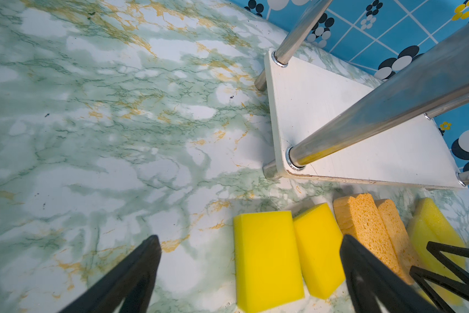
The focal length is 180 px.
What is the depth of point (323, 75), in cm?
33.6
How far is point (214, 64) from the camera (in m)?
0.324
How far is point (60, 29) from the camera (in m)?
0.235
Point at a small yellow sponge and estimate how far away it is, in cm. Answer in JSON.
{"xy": [269, 284], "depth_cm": 19.5}
